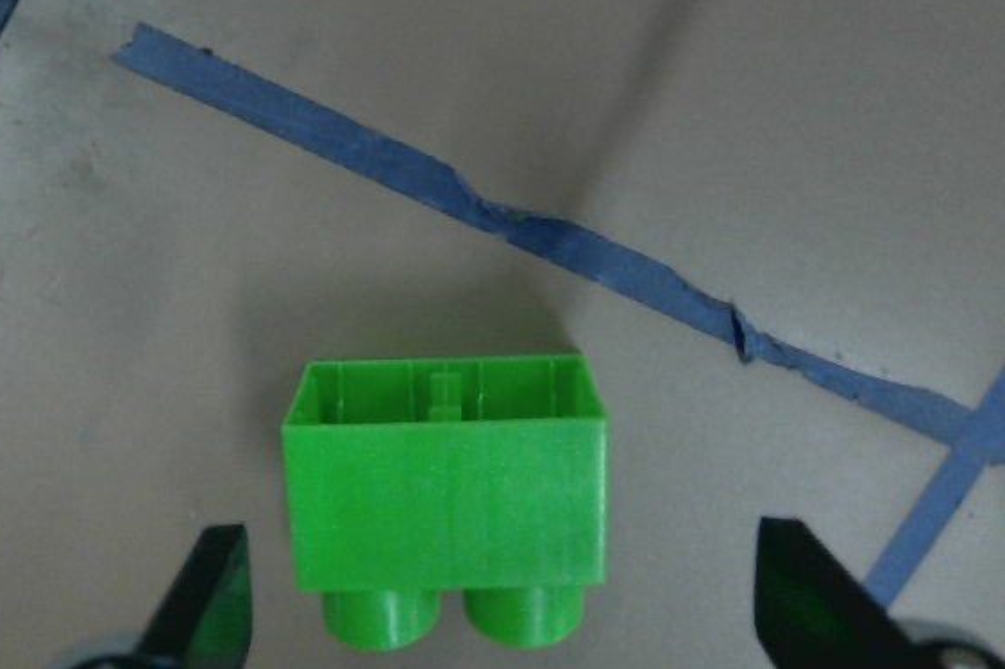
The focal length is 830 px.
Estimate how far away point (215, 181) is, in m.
0.181
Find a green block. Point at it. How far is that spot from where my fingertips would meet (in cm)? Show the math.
Where the fingertips would meet: pixel (497, 541), depth ≈ 16.0 cm
Green block: pixel (455, 473), depth ≈ 16.2 cm
Forward = object depth - fingertip depth = 16.2 - 16.0 = 0.2 cm
Right of the fingertips ≈ -0.8 cm
Down from the fingertips ≈ -1.3 cm
Straight-line distance = √(forward² + right² + down²) = √(0.2² + (-0.8)² + (-1.3)²) = 1.5 cm
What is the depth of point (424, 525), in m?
0.164
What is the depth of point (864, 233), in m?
0.182
